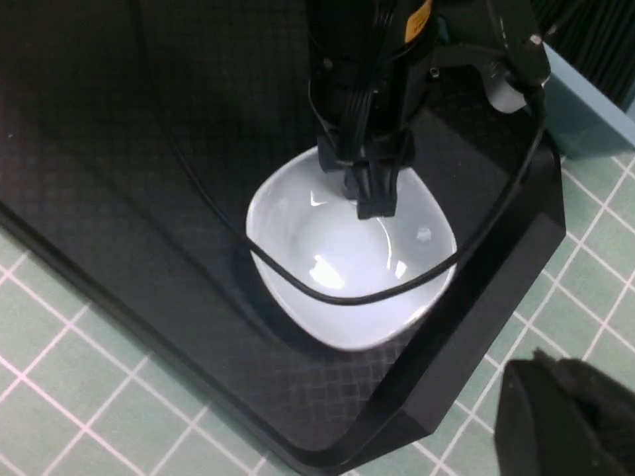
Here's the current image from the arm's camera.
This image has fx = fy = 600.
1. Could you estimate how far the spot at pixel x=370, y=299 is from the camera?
38.4 centimetres
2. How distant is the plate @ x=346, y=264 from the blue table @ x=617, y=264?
21.5 centimetres
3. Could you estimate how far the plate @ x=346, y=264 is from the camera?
39.6 centimetres
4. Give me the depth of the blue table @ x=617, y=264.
45.2 centimetres
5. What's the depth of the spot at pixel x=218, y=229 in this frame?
39.2 centimetres
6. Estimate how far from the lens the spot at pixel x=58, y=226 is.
37.3 centimetres
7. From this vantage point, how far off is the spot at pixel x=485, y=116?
44.2 centimetres
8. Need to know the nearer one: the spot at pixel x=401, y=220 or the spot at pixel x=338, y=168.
the spot at pixel x=338, y=168
